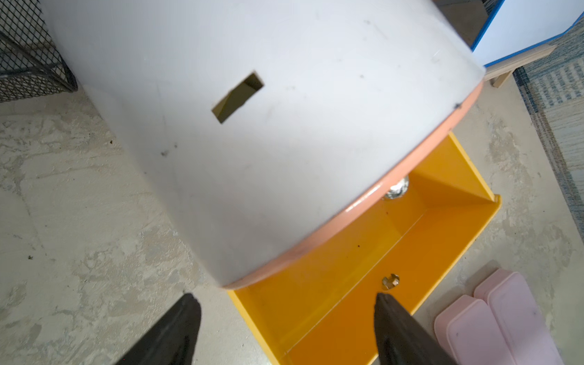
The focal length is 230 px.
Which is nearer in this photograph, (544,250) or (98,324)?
(98,324)

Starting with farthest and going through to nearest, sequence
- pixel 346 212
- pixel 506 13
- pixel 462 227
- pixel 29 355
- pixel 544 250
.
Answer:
pixel 544 250 → pixel 506 13 → pixel 29 355 → pixel 462 227 → pixel 346 212

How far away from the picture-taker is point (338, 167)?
8.7 cm

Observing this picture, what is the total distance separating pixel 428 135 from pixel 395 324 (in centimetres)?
6.7

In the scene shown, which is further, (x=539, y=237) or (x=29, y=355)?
(x=539, y=237)

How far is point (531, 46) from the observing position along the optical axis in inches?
15.12

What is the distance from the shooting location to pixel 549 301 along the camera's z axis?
1.433 ft

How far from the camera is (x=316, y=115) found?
8.8cm

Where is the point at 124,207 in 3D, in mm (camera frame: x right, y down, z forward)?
(-201, 28, 280)

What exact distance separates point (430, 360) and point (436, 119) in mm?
80

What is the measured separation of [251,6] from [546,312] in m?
0.65

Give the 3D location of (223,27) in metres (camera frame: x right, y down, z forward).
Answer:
(-0.027, -0.056, 0.088)

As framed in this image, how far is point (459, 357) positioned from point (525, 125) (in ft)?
1.47

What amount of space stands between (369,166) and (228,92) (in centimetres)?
6.0

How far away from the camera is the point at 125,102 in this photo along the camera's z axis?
9.9 centimetres

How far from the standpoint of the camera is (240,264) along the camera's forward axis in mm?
99

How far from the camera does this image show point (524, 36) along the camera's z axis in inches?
13.63

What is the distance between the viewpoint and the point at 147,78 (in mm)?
93

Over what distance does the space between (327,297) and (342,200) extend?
19.2 centimetres

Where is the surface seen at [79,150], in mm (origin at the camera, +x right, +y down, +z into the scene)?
(-254, -36, 276)

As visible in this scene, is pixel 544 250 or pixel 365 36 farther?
pixel 544 250

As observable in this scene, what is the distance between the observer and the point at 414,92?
0.313ft

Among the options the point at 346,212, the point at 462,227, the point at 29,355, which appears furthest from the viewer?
the point at 29,355
